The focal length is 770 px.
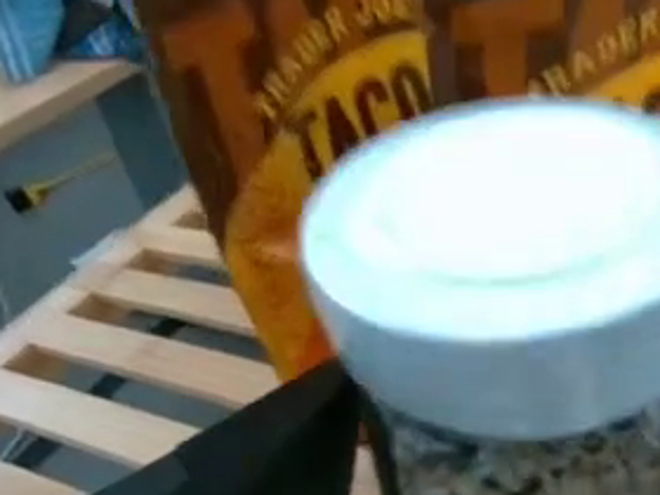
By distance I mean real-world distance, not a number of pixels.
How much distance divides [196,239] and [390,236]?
213 millimetres

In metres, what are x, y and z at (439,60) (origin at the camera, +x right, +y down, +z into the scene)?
(0.016, -0.027, 0.111)

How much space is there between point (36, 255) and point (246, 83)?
2654mm

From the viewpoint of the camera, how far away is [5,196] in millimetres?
3022

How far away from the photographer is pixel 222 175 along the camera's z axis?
0.450ft

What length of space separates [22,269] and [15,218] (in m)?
0.375

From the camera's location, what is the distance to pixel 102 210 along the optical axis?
2.773m

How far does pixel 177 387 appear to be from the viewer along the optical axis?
0.228 metres

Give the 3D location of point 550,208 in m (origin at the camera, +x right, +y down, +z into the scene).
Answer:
(0.024, -0.004, 0.081)

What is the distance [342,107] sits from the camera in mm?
142

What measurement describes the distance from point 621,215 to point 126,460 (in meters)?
0.166

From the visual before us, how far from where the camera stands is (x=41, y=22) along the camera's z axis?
1149 mm

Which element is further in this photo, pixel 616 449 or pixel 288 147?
pixel 288 147

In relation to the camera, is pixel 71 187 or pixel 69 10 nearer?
pixel 69 10

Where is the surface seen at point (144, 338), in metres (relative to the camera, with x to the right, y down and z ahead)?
(-0.056, 0.028, 0.249)

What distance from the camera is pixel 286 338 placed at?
6.16 inches

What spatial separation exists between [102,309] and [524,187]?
0.699ft

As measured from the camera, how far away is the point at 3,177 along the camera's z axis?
3.136 m

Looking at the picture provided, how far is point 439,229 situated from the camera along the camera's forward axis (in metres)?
0.084

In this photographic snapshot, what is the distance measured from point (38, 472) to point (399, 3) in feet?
0.530

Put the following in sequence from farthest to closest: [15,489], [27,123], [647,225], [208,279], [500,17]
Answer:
1. [27,123]
2. [208,279]
3. [15,489]
4. [500,17]
5. [647,225]

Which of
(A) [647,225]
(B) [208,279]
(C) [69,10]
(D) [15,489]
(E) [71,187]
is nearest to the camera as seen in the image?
(A) [647,225]

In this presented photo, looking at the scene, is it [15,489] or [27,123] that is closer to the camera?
[15,489]
